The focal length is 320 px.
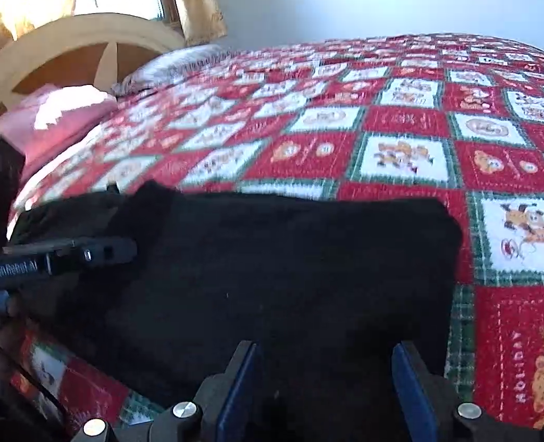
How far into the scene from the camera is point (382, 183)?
236 millimetres

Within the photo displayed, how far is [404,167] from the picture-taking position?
248 mm

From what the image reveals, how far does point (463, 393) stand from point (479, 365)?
15mm

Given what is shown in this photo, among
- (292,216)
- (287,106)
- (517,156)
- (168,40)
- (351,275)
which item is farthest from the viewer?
(168,40)

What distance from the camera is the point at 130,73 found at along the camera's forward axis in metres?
1.46

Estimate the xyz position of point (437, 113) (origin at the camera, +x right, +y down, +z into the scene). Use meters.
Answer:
(0.197, -0.140, 0.342)

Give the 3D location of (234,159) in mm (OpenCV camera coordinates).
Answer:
(-42, -68, 346)

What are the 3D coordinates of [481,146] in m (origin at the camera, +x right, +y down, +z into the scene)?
(0.198, -0.080, 0.258)

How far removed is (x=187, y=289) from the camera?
186mm

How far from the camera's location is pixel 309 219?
190 mm

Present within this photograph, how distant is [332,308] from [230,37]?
276.3cm

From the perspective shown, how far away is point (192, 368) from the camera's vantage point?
146 mm

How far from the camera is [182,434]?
0.204 ft

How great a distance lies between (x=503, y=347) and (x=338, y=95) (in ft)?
1.43

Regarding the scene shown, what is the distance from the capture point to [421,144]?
27.6 centimetres

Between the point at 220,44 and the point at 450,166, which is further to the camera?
the point at 220,44

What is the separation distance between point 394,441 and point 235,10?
2.81 m

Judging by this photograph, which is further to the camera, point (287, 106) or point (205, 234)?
point (287, 106)

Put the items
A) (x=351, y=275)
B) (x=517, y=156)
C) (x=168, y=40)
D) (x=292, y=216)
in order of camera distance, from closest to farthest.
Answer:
1. (x=351, y=275)
2. (x=292, y=216)
3. (x=517, y=156)
4. (x=168, y=40)

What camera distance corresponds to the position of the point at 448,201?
0.20 m

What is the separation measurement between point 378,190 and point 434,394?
7.03 inches

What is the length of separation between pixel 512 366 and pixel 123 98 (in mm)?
1604

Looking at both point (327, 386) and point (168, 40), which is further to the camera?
point (168, 40)
